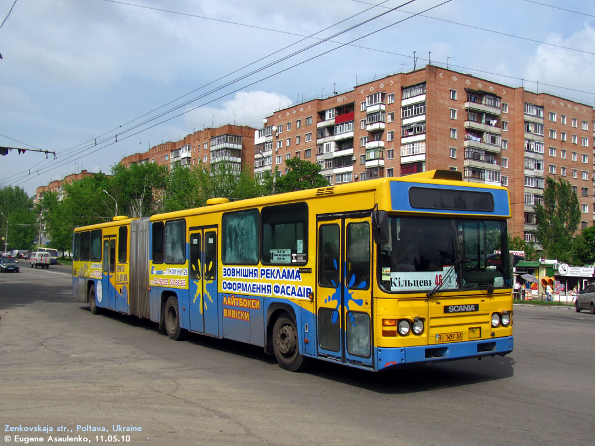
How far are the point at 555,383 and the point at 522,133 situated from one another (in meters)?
67.4

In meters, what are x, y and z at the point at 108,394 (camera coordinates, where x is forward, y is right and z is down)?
(7.77, -2.60, 2.35)

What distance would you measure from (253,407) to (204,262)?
217 inches

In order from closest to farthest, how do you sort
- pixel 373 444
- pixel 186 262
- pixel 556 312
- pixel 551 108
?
pixel 373 444, pixel 186 262, pixel 556 312, pixel 551 108

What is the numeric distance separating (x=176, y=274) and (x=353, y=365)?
21.5 feet

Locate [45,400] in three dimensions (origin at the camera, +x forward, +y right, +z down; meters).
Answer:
(7.37, -3.29, 2.31)

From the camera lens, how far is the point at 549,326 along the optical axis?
17750 mm

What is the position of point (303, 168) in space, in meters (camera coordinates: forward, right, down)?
(63.12, 0.62, -6.07)

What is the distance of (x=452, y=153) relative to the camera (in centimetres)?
6259

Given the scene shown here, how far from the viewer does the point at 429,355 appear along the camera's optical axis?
7617mm

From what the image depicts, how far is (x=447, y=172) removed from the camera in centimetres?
848

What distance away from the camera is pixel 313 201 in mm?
8938

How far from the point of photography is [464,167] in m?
63.8

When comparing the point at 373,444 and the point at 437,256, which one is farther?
the point at 437,256

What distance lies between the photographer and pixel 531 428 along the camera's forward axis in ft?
20.0

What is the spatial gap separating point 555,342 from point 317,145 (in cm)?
6387

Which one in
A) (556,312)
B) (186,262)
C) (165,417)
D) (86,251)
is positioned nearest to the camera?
(165,417)

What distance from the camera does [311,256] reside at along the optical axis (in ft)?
29.0

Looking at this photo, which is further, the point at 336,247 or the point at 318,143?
the point at 318,143

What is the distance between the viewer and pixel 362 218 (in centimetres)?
796

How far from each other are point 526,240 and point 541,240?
221cm

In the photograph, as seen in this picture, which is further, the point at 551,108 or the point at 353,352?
the point at 551,108

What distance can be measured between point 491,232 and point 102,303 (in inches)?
537
